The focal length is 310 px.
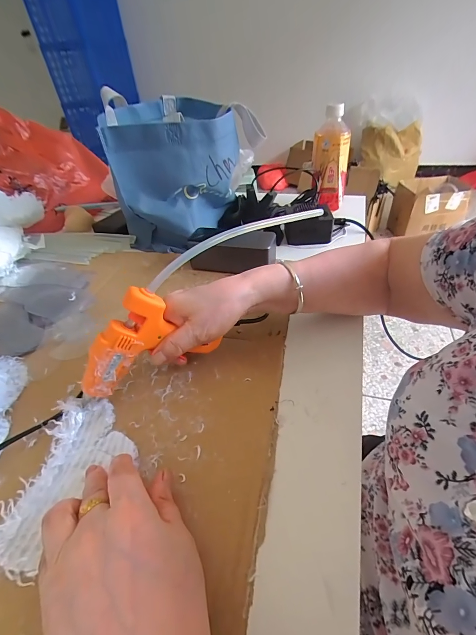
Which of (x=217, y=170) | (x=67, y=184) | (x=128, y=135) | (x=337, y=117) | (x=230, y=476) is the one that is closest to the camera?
(x=230, y=476)

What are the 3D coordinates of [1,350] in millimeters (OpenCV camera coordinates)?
(-292, 40, 381)

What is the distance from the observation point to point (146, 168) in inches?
18.00

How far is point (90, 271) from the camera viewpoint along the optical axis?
51.0cm

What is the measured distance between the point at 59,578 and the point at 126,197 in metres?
0.468

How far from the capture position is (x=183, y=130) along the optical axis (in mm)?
425

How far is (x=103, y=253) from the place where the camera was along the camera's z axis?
56.8 centimetres

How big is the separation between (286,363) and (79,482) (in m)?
0.221

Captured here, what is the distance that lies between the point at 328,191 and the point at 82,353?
530mm

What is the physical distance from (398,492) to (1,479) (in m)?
0.309

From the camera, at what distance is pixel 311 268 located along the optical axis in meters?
0.328

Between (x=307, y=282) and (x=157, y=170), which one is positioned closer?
(x=307, y=282)

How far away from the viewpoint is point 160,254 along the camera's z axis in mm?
563

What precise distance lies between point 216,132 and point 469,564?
50.6cm

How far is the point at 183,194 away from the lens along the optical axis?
505 mm

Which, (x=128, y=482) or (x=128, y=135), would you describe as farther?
(x=128, y=135)

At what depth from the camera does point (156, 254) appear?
1.855 feet

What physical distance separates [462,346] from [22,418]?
384 millimetres

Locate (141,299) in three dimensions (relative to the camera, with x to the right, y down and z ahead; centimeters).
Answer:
(-8.5, -1.5, 27.1)

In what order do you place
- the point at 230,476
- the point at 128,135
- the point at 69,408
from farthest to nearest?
the point at 128,135 > the point at 69,408 > the point at 230,476

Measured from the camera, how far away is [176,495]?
24.1cm

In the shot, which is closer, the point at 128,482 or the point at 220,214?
the point at 128,482

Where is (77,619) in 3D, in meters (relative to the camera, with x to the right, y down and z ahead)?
(-0.079, 0.148, 0.151)
